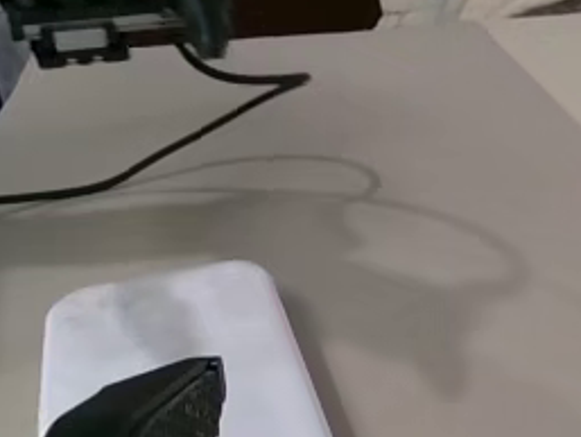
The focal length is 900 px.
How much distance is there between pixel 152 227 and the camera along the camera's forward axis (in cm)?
45.8

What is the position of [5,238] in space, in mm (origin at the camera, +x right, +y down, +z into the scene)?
(-139, 11, 461)

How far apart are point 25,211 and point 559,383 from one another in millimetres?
296

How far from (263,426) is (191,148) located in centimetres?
29.5

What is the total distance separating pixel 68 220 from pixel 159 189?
52 mm

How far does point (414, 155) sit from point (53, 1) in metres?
0.244

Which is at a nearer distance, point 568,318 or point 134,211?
point 568,318

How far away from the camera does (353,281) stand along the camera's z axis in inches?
15.75

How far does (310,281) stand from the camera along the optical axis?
402 millimetres

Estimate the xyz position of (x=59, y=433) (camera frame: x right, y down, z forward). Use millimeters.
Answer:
(-20, 19, 79)

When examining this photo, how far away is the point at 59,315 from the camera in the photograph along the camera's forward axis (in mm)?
343

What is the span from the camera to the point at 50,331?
0.336 m

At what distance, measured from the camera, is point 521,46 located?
738mm

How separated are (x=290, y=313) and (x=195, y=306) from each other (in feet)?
0.174

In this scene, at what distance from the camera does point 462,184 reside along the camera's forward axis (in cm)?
48.8

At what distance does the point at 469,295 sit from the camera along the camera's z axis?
0.382 m

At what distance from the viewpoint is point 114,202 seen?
0.486 m

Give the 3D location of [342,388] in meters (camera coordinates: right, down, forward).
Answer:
(0.019, 0.063, 0.330)

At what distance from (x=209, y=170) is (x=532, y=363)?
241 millimetres
